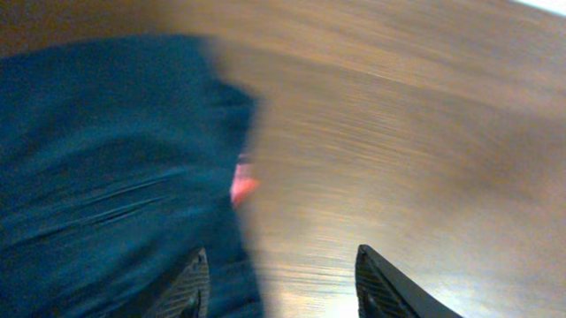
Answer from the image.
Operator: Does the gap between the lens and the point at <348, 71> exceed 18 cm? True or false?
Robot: true
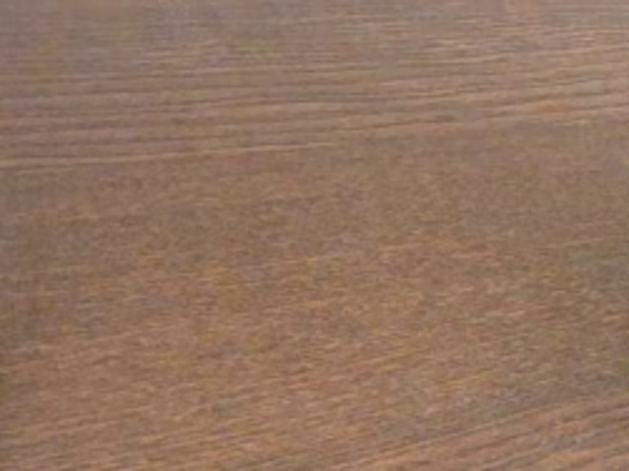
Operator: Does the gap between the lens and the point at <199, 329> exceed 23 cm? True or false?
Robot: true
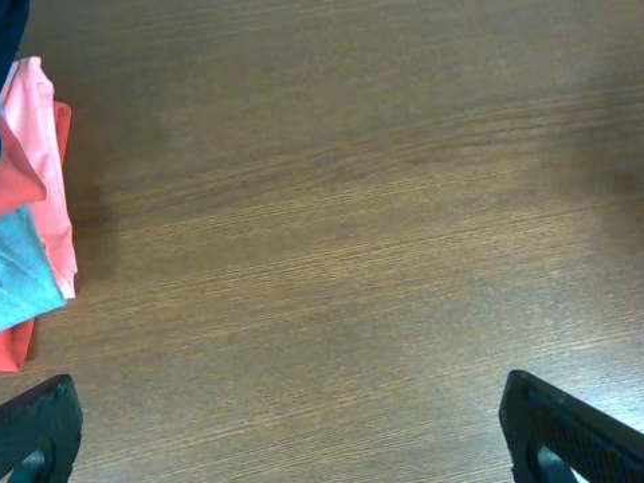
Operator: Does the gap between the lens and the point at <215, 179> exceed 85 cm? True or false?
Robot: false
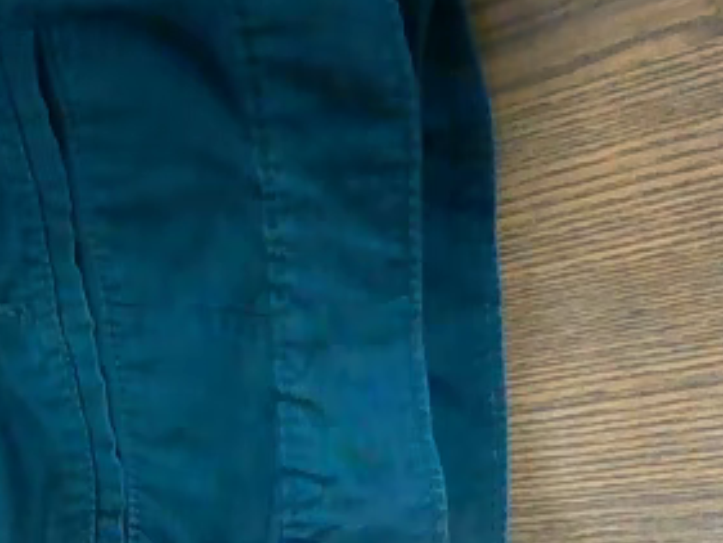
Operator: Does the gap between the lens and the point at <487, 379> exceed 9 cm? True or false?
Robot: true
